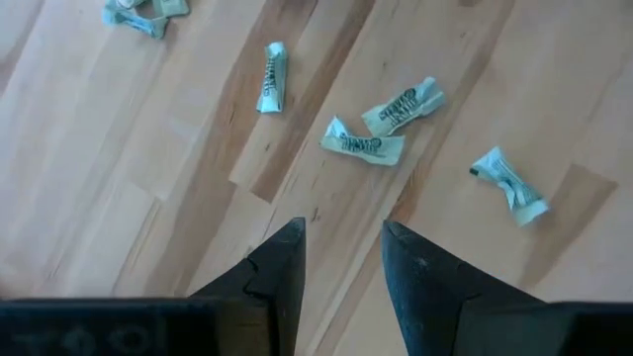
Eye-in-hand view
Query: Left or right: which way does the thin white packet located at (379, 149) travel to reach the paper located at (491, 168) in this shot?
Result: right
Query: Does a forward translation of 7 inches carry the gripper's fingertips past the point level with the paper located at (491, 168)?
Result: yes
